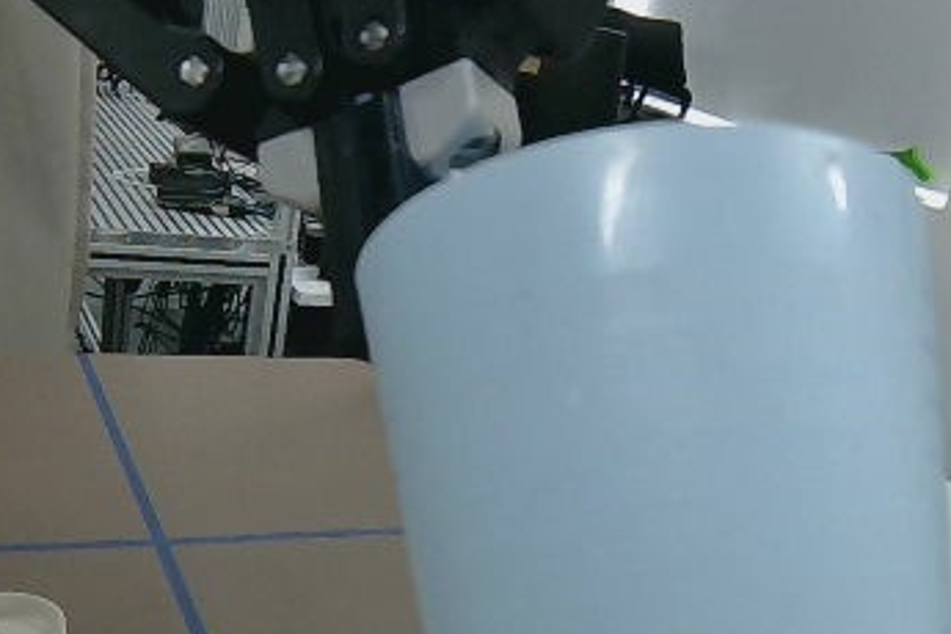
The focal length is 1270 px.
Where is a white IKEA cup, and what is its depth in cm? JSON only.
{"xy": [651, 337], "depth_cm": 18.2}
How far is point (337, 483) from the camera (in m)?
1.086
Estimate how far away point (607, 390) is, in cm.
18.3
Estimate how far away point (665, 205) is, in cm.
18.3
